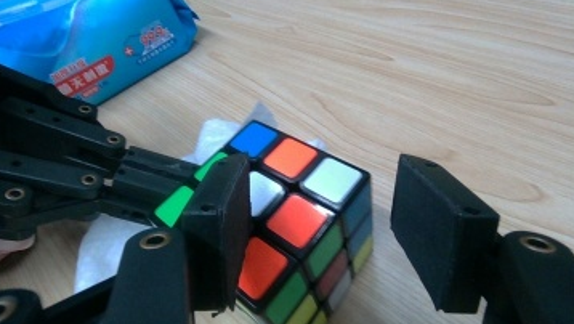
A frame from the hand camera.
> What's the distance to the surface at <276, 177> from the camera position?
11.0 cm
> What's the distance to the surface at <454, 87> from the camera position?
21.3 cm
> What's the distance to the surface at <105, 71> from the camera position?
26.7 cm
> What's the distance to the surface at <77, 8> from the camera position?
24.8 cm
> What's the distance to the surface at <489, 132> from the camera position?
18.4 cm
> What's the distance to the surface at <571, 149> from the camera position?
16.7 cm
